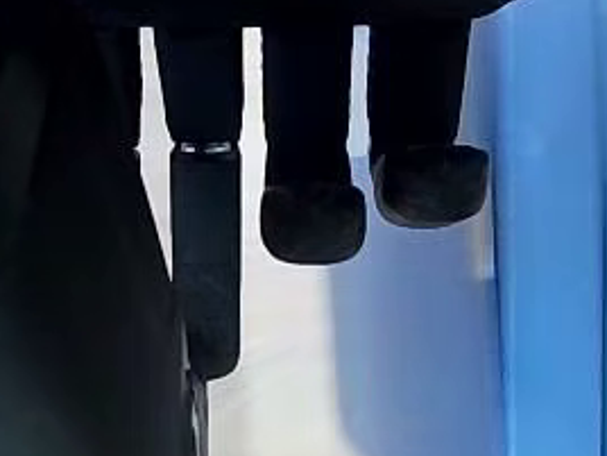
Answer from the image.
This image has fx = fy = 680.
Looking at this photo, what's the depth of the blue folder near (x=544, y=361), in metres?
0.222 m

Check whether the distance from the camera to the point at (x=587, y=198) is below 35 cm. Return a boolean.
true

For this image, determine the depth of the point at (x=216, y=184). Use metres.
0.129 m

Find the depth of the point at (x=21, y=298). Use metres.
0.052 m

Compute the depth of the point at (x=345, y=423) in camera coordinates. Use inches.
16.6 in

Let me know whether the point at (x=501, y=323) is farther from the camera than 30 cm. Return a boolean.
false

